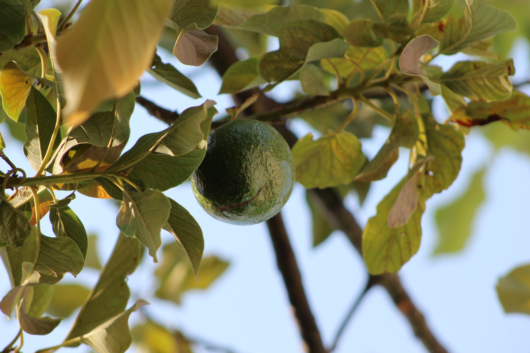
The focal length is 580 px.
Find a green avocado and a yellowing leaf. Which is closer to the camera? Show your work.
Green avocado: pixel (244, 173), depth ~ 37.9 cm
Yellowing leaf: pixel (327, 160), depth ~ 47.9 cm
Depths: 37.9 < 47.9
Closer: green avocado
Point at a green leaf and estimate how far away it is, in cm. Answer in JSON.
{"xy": [391, 238], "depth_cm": 46.5}
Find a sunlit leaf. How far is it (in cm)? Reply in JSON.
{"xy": [109, 288], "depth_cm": 47.2}
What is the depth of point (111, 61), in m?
0.231
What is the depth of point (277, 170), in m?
0.391
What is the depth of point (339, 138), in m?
0.477
